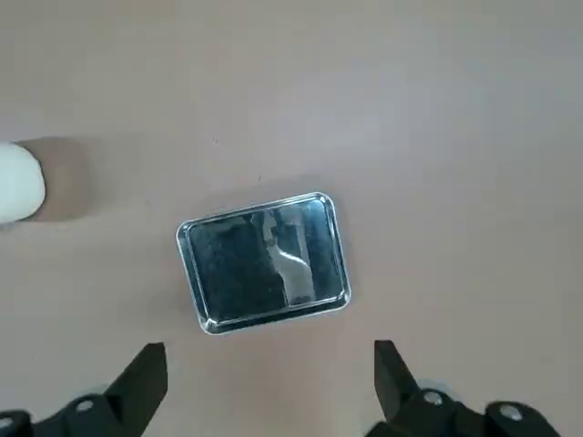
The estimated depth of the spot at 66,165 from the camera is 58.7 centimeters.
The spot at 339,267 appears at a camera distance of 60.2 centimeters.
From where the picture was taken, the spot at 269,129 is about 58.0 centimeters away.
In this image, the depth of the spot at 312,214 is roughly 58.9 centimeters.
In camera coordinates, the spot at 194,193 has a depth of 59.4 centimeters.
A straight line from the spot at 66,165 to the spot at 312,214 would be 42.1 centimeters long.
